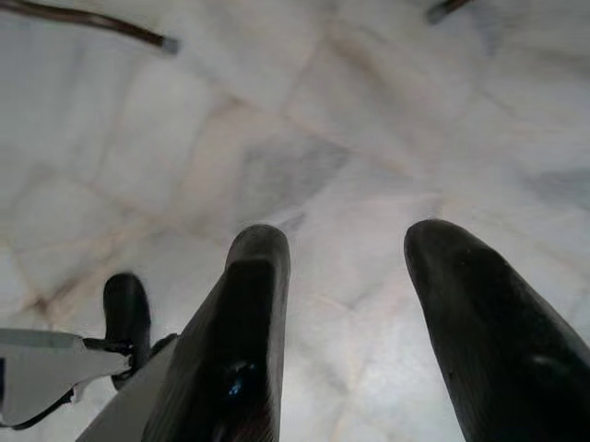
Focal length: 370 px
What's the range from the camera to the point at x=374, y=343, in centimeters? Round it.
64 cm.
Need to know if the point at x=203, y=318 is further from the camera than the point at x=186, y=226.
No.
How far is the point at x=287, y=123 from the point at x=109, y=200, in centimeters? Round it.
34 cm.
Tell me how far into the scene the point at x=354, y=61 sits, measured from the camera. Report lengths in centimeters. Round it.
66 cm.
